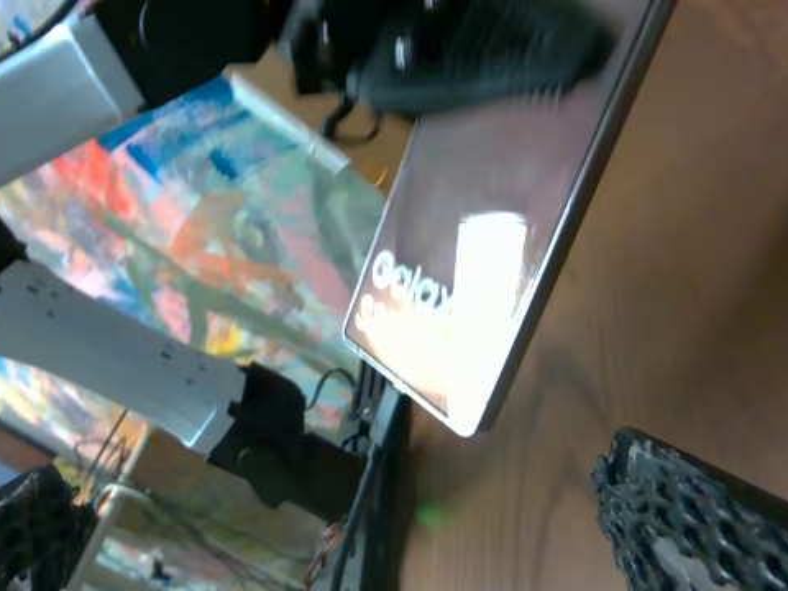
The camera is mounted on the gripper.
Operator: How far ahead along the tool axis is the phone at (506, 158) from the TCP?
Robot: About 88 mm.
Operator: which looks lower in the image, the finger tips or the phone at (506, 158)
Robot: The finger tips.
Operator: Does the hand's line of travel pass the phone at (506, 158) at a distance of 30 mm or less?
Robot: No.
